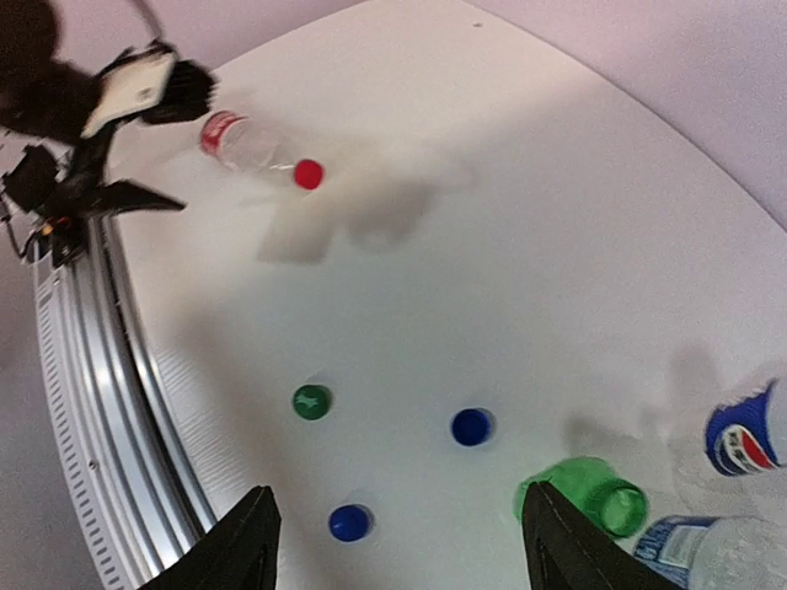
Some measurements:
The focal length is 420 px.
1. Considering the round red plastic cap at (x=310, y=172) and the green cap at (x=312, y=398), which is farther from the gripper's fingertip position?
round red plastic cap
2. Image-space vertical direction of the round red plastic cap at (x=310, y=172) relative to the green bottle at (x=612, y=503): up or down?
up
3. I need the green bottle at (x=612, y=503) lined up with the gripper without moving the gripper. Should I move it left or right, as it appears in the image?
left
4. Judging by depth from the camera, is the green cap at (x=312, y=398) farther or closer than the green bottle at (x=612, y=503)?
farther
